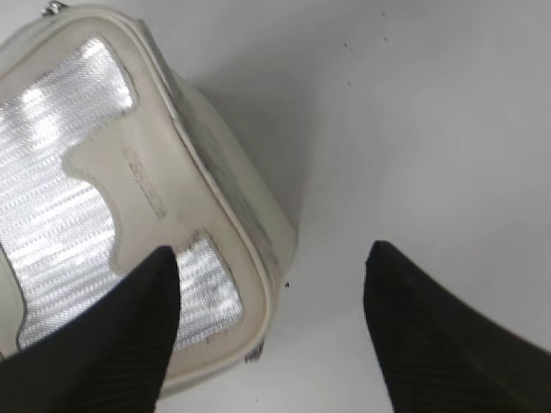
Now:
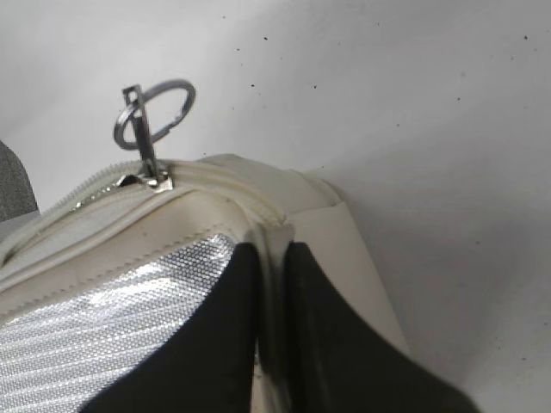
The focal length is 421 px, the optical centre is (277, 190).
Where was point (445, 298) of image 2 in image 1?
[275, 135]
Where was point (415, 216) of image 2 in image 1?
[248, 90]
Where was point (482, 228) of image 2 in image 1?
[286, 86]
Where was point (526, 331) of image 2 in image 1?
[323, 139]
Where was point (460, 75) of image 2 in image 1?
out of view
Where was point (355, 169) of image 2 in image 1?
[205, 70]
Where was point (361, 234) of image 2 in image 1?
[218, 111]
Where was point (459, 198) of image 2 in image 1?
[270, 72]
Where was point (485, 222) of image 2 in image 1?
[287, 82]
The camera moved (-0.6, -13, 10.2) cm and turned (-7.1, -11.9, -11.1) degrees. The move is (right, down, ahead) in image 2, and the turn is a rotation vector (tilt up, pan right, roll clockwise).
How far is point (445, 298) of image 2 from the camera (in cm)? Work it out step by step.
Match in image 1: (275, 135)
Lens distortion: small
Without the rotation = (275, 135) rotated by (7.1, 11.9, 11.1) degrees = (381, 88)
Disparity in y = 88 - 298 = -210 px
Pixels from centre = 88 - 190 = -102 px
Depth = (focal length × move down - pixels from centre × move ahead) / disparity = (421 × (-13) - (-102) × 10.2) / (-210) = (-5473 - (-1040.4)) / (-210) = -4432.6 / (-210) = 21.1 cm
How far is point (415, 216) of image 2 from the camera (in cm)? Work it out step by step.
Match in image 1: (248, 90)
Lens distortion: small
Without the rotation = (248, 90) rotated by (7.1, 11.9, 11.1) degrees = (362, 36)
Disparity in y = 36 - 216 = -180 px
Pixels from centre = 36 - 190 = -154 px
Depth = (focal length × move down - pixels from centre × move ahead) / disparity = (421 × (-13) - (-154) × 10.2) / (-180) = (-5473 - (-1570.8)) / (-180) = -3902.2 / (-180) = 21.7 cm
